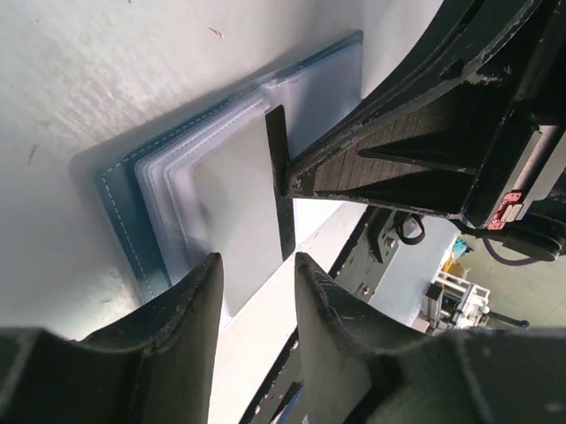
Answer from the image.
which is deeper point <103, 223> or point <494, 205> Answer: point <494, 205>
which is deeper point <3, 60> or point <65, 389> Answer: point <3, 60>
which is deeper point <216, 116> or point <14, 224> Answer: point <216, 116>
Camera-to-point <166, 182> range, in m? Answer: 0.120m
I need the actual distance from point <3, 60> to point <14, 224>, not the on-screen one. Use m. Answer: 0.041m
